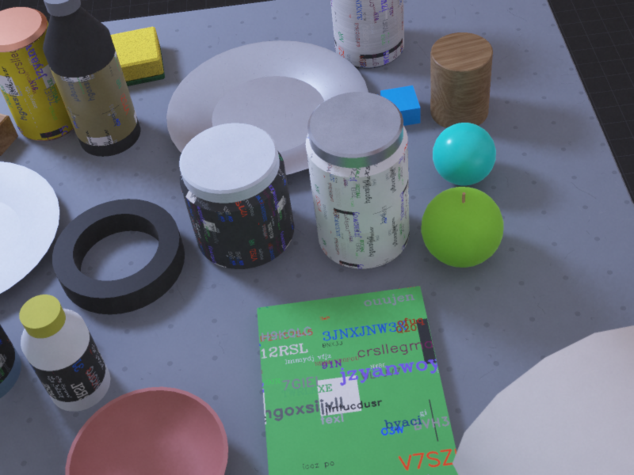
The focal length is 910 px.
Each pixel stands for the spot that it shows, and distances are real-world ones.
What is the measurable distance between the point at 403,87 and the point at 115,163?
0.968 ft

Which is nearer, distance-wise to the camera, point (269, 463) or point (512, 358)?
point (269, 463)

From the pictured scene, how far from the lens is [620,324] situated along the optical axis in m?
0.730

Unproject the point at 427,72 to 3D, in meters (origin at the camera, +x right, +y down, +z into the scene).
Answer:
(0.115, -0.171, 0.948)

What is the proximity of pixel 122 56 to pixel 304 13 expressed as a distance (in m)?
0.212

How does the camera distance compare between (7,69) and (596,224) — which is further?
(7,69)

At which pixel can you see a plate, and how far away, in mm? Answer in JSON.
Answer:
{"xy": [262, 93], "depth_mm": 943}

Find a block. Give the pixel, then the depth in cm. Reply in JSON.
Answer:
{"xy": [405, 103], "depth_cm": 89.0}

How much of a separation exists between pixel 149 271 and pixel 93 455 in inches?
6.53

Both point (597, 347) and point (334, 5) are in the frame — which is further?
point (334, 5)

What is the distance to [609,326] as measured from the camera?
2.393 ft

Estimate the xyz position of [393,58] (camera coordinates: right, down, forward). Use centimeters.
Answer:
(8.0, -18.8, 95.5)

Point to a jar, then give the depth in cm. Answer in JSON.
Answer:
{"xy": [359, 179], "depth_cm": 69.7}

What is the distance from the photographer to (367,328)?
73.5cm

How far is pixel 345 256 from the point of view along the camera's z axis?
0.774 metres

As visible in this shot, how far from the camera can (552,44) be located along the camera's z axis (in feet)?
3.144

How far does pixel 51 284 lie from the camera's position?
31.84 inches

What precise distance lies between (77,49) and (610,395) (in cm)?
61.0

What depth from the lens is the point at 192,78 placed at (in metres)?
0.951

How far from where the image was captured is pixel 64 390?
69.8cm

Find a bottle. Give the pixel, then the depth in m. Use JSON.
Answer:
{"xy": [63, 354], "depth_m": 0.669}
